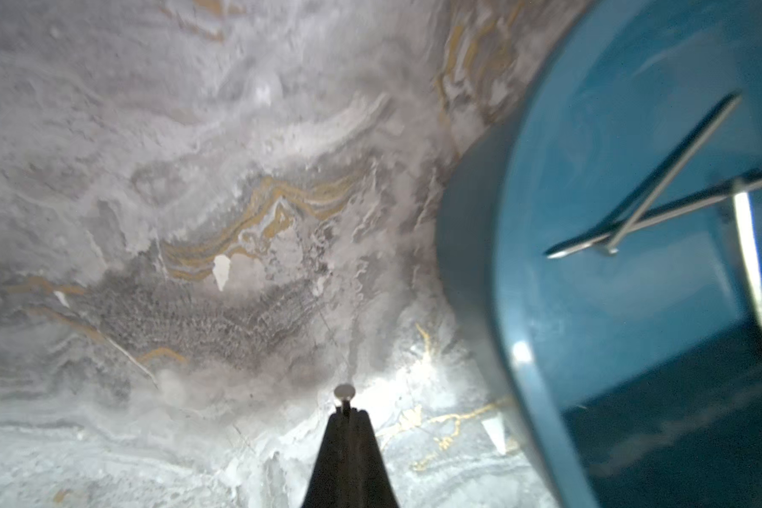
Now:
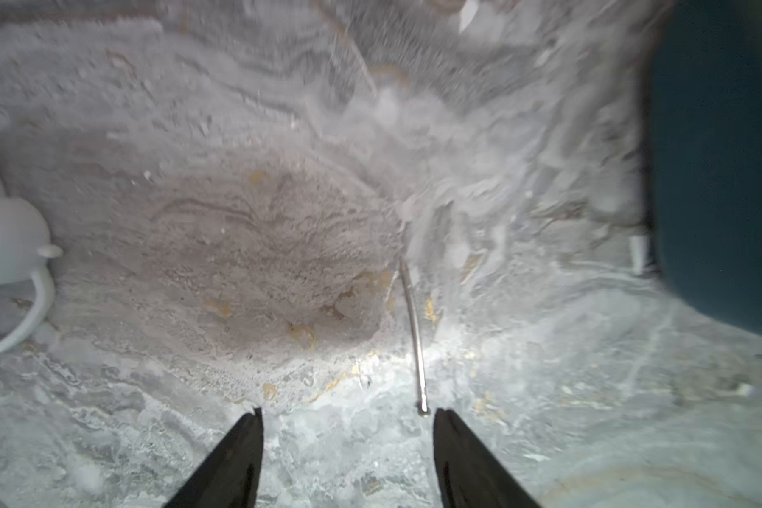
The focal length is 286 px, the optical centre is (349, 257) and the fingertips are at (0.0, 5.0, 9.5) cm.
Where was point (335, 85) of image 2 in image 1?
[108, 385]
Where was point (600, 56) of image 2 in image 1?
[380, 263]
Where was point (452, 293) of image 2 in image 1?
out of view
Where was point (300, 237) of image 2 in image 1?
out of view
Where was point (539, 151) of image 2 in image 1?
[350, 375]
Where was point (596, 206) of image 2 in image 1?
[431, 407]
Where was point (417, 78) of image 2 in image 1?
[192, 349]
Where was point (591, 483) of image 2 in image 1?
out of view
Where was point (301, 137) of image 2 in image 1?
[92, 444]
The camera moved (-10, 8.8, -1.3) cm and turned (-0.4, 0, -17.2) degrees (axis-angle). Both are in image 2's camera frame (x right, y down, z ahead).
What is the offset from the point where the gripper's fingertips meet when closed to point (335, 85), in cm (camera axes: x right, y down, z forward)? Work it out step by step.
Same point in image 1: (108, 385)
Lens distortion: small
Corrected for the turn = (108, 385) rotated by (0.4, 0, 17.2) degrees = (82, 306)
Shift in x = 82 - 335 = -253 px
Pixels from centre = 82 - 349 = -267 px
Depth = (focal length × move right - pixels from centre × move ahead) / shift = (286 × (-10) - (-267) × (-1.3)) / (-253) = (-2860 - 347.1) / (-253) = -3207.1 / (-253) = 12.7 cm
Right of the camera ≈ -0.6 cm
Down from the camera ≈ -7.2 cm
Offset = (right, down, depth) - fingertips = (-0.6, -7.2, 12.7) - (0.0, 5.0, 9.5) = (-0.6, -12.2, 3.2) cm
Between the fingers? no
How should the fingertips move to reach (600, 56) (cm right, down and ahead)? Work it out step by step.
Same point in image 1: (380, 263)
Lens distortion: small
Corrected for the turn = (380, 263) rotated by (0.4, 0, 17.2) degrees = (377, 270)
Shift in x = 377 - 600 = -223 px
Pixels from centre = 377 - 349 = 28 px
Depth = (focal length × move right - pixels from centre × move ahead) / shift = (286 × (-10) - 28 × (-1.3)) / (-223) = (-2860 - (-36.4)) / (-223) = -2823.6 / (-223) = 12.7 cm
Right of the camera ≈ 11.2 cm
Down from the camera ≈ -8.4 cm
Offset = (right, down, depth) - fingertips = (11.2, -8.4, 12.7) - (0.0, 5.0, 9.5) = (11.2, -13.4, 3.2) cm
Between the fingers? no
